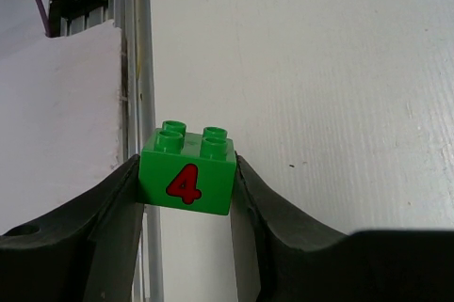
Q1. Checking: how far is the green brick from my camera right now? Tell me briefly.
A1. Roughly 0.122 m from the viewpoint.

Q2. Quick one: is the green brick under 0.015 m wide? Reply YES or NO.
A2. NO.

